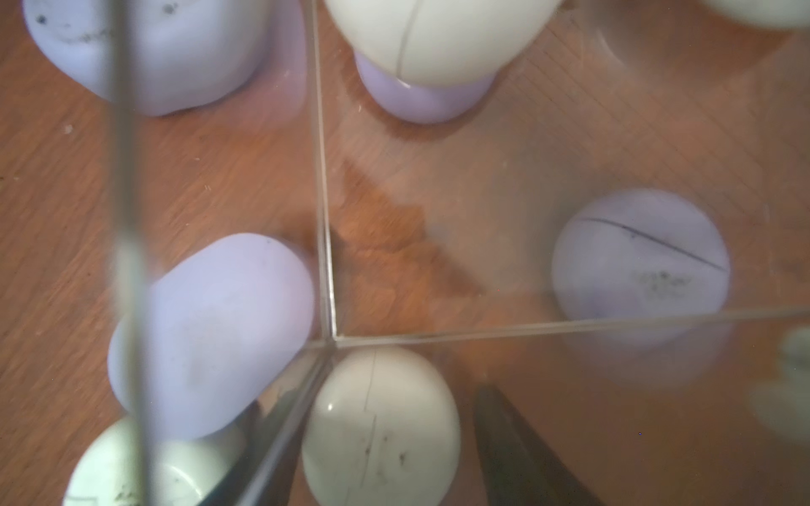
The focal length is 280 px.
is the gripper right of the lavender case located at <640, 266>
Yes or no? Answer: No.
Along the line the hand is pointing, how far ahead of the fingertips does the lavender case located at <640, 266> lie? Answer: Around 1.3 centimetres forward.
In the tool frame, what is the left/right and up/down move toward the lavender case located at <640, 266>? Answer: It's 7.5 centimetres right and 4.5 centimetres up in the gripper's frame.
